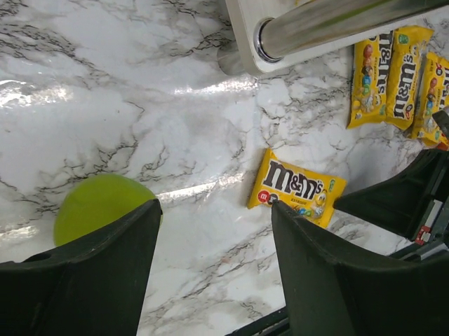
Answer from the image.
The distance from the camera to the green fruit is 16.9 cm.
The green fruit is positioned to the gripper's left.
